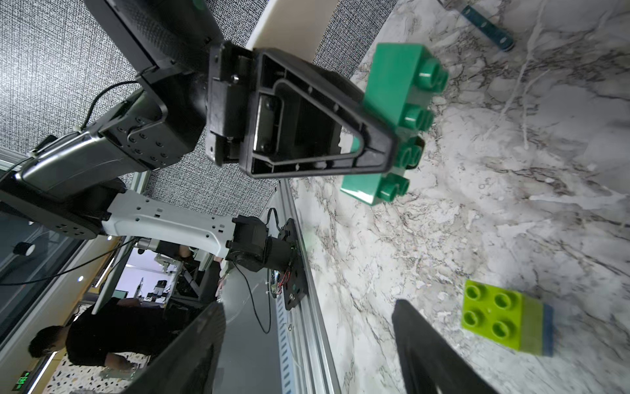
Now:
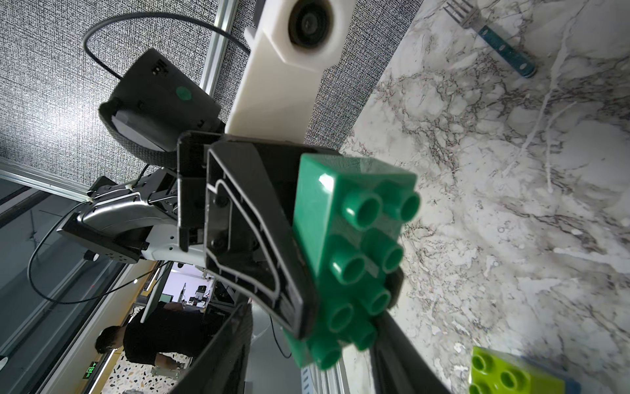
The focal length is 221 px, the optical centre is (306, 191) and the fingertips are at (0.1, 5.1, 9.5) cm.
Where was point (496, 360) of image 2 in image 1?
[488, 288]
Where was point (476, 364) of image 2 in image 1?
[470, 294]
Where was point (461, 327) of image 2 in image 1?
[445, 277]
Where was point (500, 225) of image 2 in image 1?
[481, 182]
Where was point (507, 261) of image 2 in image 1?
[487, 213]
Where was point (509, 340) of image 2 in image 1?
[489, 281]
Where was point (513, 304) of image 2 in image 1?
[493, 250]
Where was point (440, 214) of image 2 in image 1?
[424, 179]
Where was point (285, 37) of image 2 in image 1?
out of view
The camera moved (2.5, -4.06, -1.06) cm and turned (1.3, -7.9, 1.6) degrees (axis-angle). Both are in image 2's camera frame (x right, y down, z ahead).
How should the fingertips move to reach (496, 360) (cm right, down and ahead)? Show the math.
Match in image 1: (488, 288)
Lens distortion: small
Without the rotation = (488, 288) rotated by (-1.3, 7.9, -1.6) degrees = (552, 302)
Shift in y = 302 - 360 = -58 px
Pixels from centre = 302 - 191 = 111 px
Depth = (focal length * move down - pixels from centre * move ahead) / shift = (221 * (-4.06) - 111 * (-1.06)) / (-58) = (-897.26 - (-117.66)) / (-58) = -779.6 / (-58) = 13.4 cm
Right of the camera: about 11.5 cm
Down from the camera: about 9.6 cm
Offset = (right, down, depth) - fingertips = (11.5, 9.6, 13.4) - (0.1, 5.1, 9.5) = (11.4, 4.5, 3.9) cm
Is that point where the fingertips would close? no
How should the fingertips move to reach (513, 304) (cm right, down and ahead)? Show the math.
Match in image 1: (493, 250)
Lens distortion: small
Without the rotation = (493, 250) rotated by (-1.3, 7.9, -1.6) degrees = (556, 258)
Shift in y = 258 - 304 = -46 px
Pixels from centre = 258 - 191 = 67 px
Depth = (focal length * move down - pixels from centre * move ahead) / shift = (221 * (-4.06) - 67 * (-1.06)) / (-46) = (-897.26 - (-71.02)) / (-46) = -826.24 / (-46) = 18.0 cm
Right of the camera: about 16.9 cm
Down from the camera: about 8.7 cm
Offset = (right, down, depth) - fingertips = (16.9, 8.7, 18.0) - (0.1, 5.1, 9.5) = (16.8, 3.6, 8.5) cm
Is that point where the fingertips would close? no
